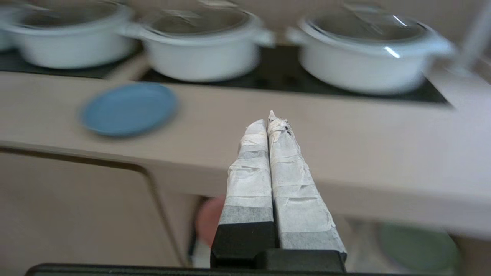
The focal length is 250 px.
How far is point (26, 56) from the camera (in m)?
0.793
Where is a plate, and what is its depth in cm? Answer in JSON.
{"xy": [129, 109], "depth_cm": 57.1}
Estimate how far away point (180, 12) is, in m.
0.788
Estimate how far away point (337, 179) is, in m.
0.418
